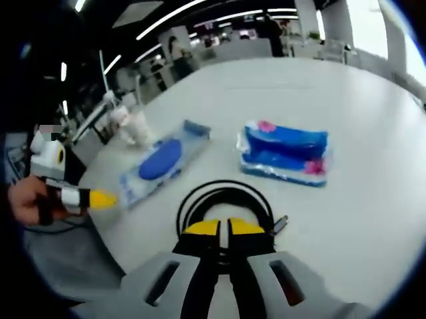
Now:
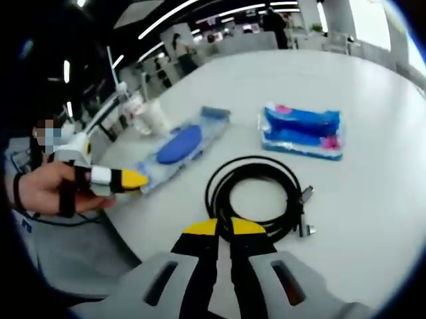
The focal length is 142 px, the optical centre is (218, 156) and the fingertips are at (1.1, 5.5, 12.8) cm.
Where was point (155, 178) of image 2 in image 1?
[135, 193]
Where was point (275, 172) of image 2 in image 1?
[248, 201]
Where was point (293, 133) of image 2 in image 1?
[274, 155]
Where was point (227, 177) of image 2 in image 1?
[200, 201]
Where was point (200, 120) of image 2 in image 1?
[182, 135]
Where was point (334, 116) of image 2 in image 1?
[321, 138]
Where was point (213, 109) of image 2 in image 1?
[195, 124]
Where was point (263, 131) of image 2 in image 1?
[242, 152]
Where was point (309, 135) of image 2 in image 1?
[291, 158]
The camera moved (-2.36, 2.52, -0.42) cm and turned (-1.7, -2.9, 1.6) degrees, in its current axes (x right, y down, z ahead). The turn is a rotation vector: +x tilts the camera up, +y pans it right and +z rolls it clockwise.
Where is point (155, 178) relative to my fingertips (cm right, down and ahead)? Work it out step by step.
Same point in image 1: (135, 193)
Lens distortion: too large to triangulate
Estimated depth ≈ 22.2 cm
Right of the camera ≈ -10.8 cm
Down from the camera ≈ 3.8 cm
Offset = (right, down, depth) - fingertips = (-10.8, 3.8, 22.2) - (1.1, 5.5, 12.8) = (-11.9, -1.7, 9.4) cm
If I closed now, would that point be between the fingertips? no
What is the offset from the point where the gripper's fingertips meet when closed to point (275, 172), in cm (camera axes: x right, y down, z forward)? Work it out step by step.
Same point in image 1: (248, 201)
Lens distortion: small
Without the rotation = (248, 201) rotated by (1.7, 2.9, -1.6) degrees = (256, 196)
Disparity in y = 196 - 172 = 24 px
Pixels from centre = 196 - 156 = 40 px
Depth = (focal length * move down - pixels from centre * move ahead) / disparity = (142 * 2.52 - 40 * (-0.42)) / 24 = (357.84 - (-16.8)) / 24 = 374.64 / 24 = 15.6 cm
Right of the camera ≈ 6.6 cm
Down from the camera ≈ 1.9 cm
Offset = (right, down, depth) - fingertips = (6.6, 1.9, 15.6) - (1.1, 5.5, 12.8) = (5.5, -3.6, 2.8) cm
If I closed now, would that point be between the fingertips? no
